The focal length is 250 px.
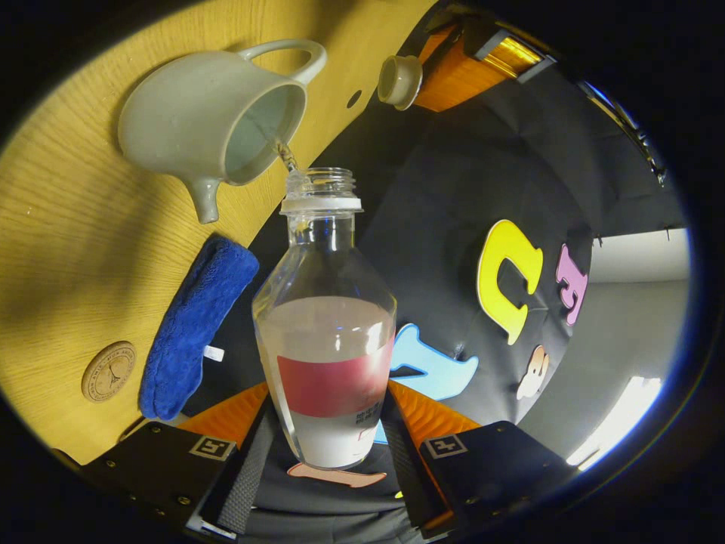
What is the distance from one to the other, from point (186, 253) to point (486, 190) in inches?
26.40

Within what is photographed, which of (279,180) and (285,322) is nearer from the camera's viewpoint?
(285,322)

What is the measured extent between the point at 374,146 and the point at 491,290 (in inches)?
18.55

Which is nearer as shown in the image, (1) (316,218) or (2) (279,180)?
(1) (316,218)

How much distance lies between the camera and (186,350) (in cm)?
28.4

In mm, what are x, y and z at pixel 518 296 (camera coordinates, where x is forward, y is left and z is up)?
(565, -443, -72)

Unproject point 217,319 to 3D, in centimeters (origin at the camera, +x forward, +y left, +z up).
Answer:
(33.5, 23.7, -9.0)

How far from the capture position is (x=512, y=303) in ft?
1.819

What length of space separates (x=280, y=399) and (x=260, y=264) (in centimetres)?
36.3

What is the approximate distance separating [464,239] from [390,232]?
0.621ft

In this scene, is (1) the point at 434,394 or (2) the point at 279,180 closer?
(2) the point at 279,180

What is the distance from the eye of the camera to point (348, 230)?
0.313 feet

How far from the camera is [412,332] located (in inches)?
18.85

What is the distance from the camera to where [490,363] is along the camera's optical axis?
1.808 feet

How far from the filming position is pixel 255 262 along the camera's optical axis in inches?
14.54

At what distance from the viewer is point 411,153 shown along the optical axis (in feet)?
1.651

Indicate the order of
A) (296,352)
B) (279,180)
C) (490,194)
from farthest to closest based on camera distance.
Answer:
(490,194) > (279,180) > (296,352)

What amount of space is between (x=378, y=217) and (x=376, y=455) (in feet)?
2.209

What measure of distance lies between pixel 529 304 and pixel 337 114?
740 mm

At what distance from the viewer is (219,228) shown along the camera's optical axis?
0.880 ft

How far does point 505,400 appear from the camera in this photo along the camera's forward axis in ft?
1.932

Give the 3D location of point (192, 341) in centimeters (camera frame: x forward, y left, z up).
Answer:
(28.9, 26.3, -12.4)

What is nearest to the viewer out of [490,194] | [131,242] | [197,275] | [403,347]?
[131,242]
